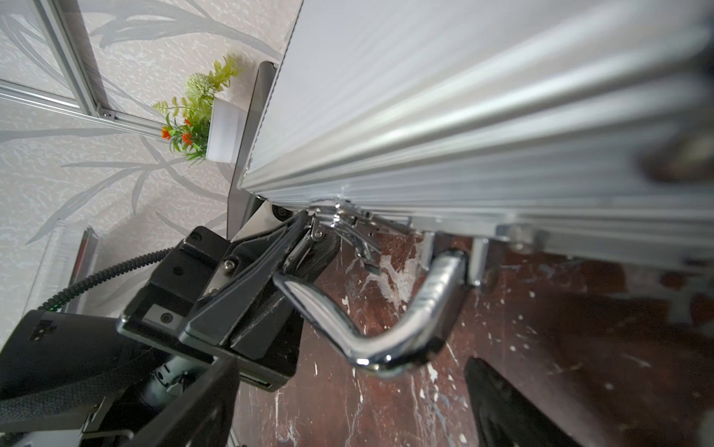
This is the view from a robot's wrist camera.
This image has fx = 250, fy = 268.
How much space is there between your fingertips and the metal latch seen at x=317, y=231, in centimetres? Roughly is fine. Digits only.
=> 6
